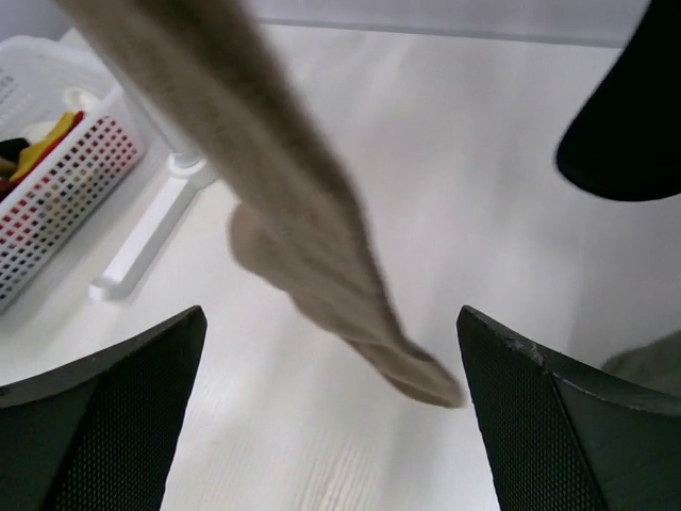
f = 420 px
Input: Is the point at (563, 471) or the point at (275, 363) the nearer one?
Output: point at (563, 471)
Input: Is the point at (379, 81) or the point at (178, 309) the nearer one?
Output: point at (178, 309)
Input: Is the point at (98, 485) or the point at (576, 277) the nearer one?
Output: point at (98, 485)
Input: In this image, is the point at (491, 268) over 20 centimeters away from the camera?
Output: yes
Input: Compute the norm of the vector from the point at (379, 81) to the point at (98, 485). Answer in centimetres.
Output: 51.7
